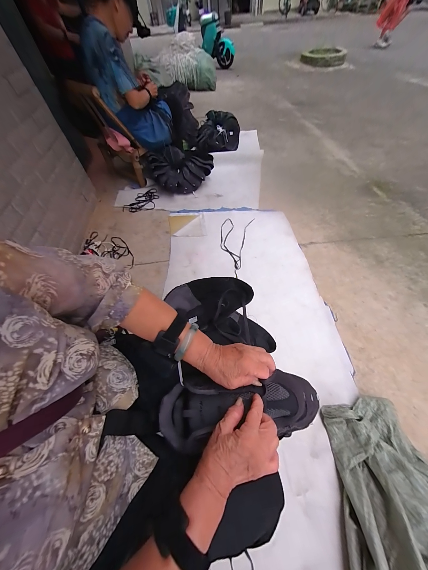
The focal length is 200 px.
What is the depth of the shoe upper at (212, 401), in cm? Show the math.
Edges: (158, 416), (318, 407)
True span ≈ 28.3 cm
Span in the image = sqrt((318 - 158)^2 + (416 - 407)^2) = 160 px
Depth = focal length * true span / span in the image = 200 * 28.3 / 160 = 35.4 cm
